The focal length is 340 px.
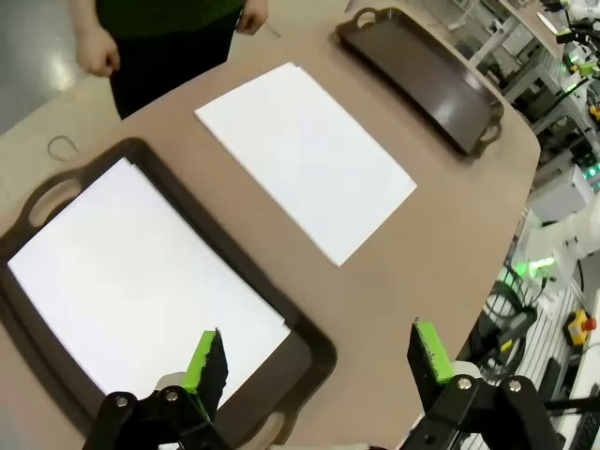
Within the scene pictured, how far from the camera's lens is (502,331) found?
63.3 cm

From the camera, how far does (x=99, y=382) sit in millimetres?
310

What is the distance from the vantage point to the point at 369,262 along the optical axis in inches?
18.43

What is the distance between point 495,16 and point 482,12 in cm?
22.7

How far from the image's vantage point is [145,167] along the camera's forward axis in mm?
404

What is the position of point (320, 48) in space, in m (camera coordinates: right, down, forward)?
(0.033, -0.372, 0.590)

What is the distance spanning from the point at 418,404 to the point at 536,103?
2.218m

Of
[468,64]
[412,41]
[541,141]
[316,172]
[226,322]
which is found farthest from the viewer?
[541,141]

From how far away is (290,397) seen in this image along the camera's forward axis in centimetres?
36.8

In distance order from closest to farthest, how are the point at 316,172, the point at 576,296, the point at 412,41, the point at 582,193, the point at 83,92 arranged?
the point at 316,172 < the point at 412,41 < the point at 576,296 < the point at 83,92 < the point at 582,193

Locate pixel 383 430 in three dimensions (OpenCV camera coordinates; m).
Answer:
(0.107, 0.253, 0.388)

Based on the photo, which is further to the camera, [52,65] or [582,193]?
[582,193]

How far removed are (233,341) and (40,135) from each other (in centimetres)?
157.9

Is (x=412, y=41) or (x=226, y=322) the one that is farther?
(x=412, y=41)

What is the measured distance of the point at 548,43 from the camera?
1.317 metres

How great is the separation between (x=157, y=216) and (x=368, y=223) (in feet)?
0.961

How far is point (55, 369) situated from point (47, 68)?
1958 mm

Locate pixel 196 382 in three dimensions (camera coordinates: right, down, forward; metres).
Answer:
(-0.036, 0.048, 0.102)

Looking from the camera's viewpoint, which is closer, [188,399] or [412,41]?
[188,399]

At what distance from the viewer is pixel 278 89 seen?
52.1cm

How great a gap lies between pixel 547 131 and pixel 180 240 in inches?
93.93

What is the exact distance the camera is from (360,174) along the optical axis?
0.512 metres

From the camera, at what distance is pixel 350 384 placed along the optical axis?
401 millimetres
